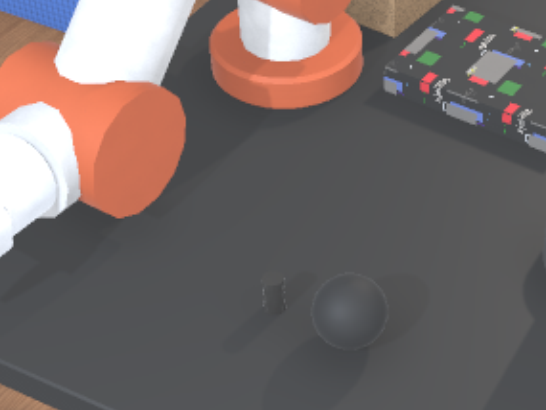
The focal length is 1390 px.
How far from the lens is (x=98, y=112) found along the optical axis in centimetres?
106.3

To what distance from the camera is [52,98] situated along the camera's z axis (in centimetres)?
108.2

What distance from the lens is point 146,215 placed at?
1.170 metres

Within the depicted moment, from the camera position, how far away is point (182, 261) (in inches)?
44.32

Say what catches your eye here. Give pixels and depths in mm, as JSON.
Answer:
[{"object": "book", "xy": [493, 79], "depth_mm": 1246}]

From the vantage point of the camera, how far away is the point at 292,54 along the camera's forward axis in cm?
126.4

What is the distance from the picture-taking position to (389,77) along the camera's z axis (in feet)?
4.173

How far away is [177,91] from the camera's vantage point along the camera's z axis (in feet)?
4.266

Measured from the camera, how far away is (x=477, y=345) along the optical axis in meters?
1.037
